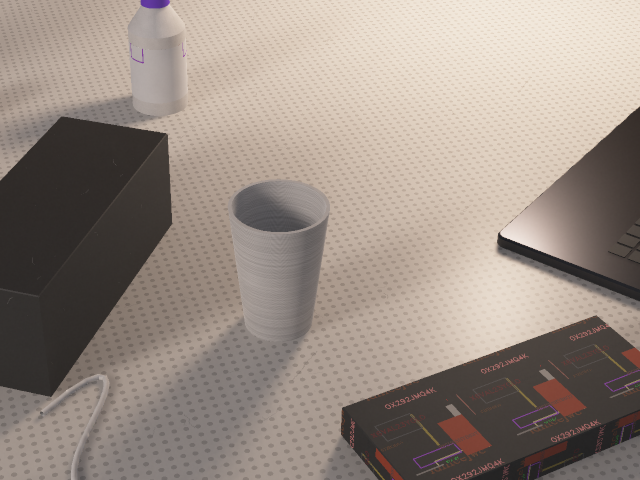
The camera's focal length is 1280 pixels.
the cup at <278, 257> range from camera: 98.9 cm
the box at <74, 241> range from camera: 99.0 cm
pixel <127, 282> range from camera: 110.1 cm
